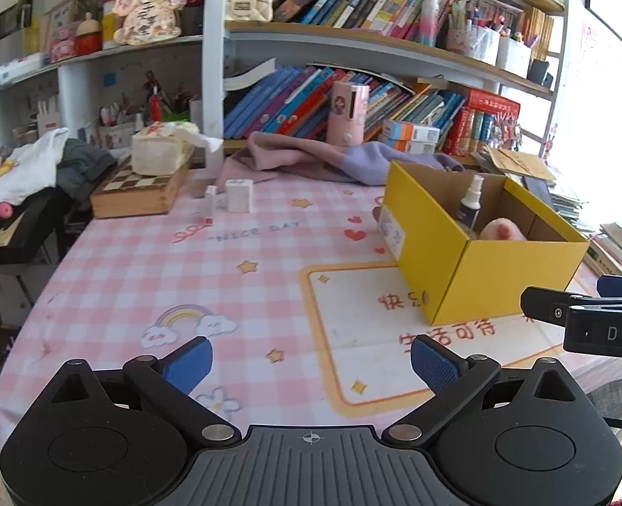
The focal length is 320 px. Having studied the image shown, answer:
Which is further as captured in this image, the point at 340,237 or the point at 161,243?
the point at 340,237

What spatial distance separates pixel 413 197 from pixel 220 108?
46.4 cm

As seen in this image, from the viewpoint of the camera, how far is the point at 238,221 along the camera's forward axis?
1.634ft

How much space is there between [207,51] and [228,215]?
35.8 cm

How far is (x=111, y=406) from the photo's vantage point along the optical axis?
60 millimetres

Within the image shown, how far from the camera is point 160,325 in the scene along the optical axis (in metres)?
0.310

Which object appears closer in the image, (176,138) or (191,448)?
(191,448)

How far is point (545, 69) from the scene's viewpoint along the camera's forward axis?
606mm

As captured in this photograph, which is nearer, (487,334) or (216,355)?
(216,355)

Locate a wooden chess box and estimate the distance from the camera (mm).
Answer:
[141, 193], 472 mm

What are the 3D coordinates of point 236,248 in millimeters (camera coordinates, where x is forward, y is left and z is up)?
(438, 104, 6)

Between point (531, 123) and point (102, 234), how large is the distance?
1.206 m

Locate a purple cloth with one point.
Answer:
[312, 159]

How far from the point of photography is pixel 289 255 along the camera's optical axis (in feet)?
1.421

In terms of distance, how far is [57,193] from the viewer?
49.5 cm

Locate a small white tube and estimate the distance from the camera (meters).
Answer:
(210, 204), 0.459 meters

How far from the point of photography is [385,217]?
1.560ft

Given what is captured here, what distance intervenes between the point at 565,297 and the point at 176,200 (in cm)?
58.0

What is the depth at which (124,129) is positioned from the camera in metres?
0.713

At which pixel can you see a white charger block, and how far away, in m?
(239, 195), 0.503 m

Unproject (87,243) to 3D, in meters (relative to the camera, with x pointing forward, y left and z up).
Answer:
(0.418, 0.353, 0.018)
